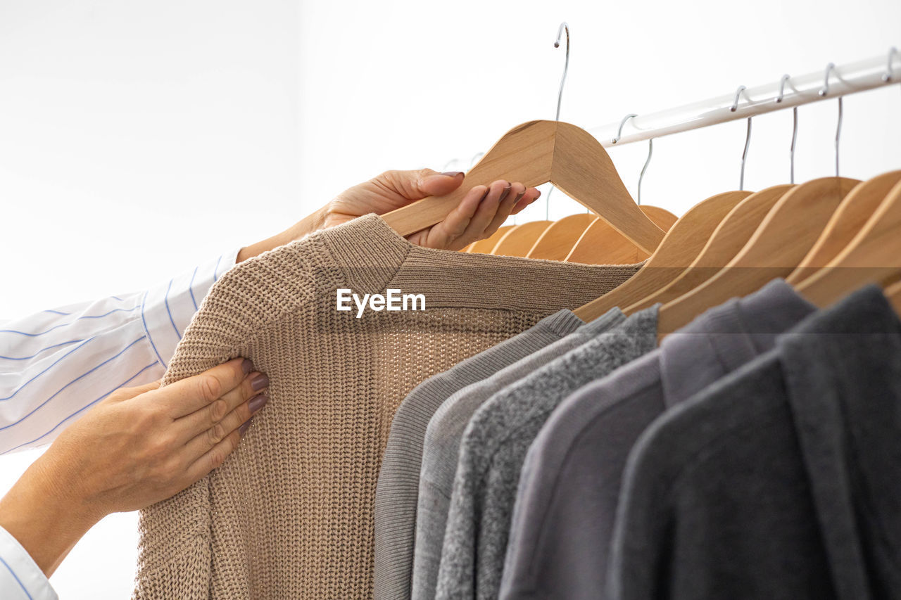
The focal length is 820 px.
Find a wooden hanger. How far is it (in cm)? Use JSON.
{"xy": [541, 167], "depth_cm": 72.9}
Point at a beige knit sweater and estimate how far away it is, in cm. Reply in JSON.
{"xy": [328, 401], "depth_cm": 64.9}
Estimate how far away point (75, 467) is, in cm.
62.6
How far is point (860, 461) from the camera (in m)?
0.453
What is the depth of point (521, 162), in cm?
72.6
